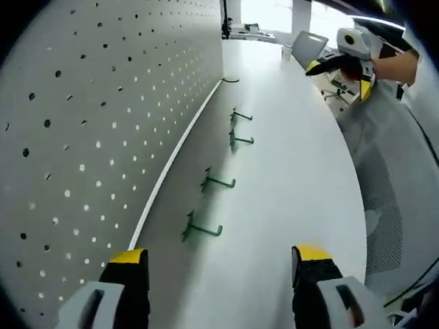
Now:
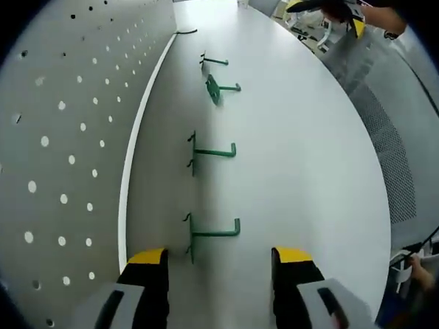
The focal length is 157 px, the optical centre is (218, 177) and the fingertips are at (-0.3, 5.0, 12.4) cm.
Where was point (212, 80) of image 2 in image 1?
[233, 133]
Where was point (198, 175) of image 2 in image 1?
[205, 192]
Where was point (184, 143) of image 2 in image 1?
[202, 171]
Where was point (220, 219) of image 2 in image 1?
[211, 222]
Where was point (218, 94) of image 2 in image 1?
[233, 144]
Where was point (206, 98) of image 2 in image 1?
[226, 145]
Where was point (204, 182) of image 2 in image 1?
[208, 198]
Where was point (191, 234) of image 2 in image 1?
[188, 225]
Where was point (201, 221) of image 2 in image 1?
[198, 220]
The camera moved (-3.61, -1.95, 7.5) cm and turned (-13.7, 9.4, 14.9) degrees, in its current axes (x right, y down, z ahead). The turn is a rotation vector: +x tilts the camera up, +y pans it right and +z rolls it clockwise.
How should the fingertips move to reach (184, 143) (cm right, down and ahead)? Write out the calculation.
Same point in image 1: (202, 171)
Lens distortion: too large to triangulate
Depth by eye ≈ 15.4 cm
Right of the camera ≈ -3.6 cm
Down from the camera ≈ -3.5 cm
From the fingertips = (right, down, depth) - fingertips = (-3.6, -3.5, 15.4) - (-0.3, 5.0, 12.4) = (-3.3, -8.5, 3.0) cm
Would closing now pinch that exact spot? no
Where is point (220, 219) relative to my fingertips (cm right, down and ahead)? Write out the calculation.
Same point in image 1: (211, 222)
Lens distortion: small
With the camera's turn undone = (211, 222) rotated by (13.7, -9.4, -14.9) degrees = (193, 188)
Parallax in y = 188 - 219 = -31 px
Pixels from centre = 188 - 177 = 11 px
Depth = (focal length × move down - pixels from centre × move ahead) / parallax = (157 × (-1.95) - 11 × 7.5) / (-31) = (-306.15 - 82.5) / (-31) = -388.65 / (-31) = 12.5 cm
Right of the camera = (x - centre x) × depth / focal length = (220 - 218) × 12.5 / 157 = 0.2 cm
Down from the camera = (y - centre y) × depth / focal length = (219 - 177) × 12.5 / 157 = 3.3 cm
From the fingertips = (right, down, depth) - fingertips = (0.2, 3.3, 12.5) - (-0.3, 5.0, 12.4) = (0.5, -1.7, 0.1) cm
Would closing now pinch that exact spot? maybe
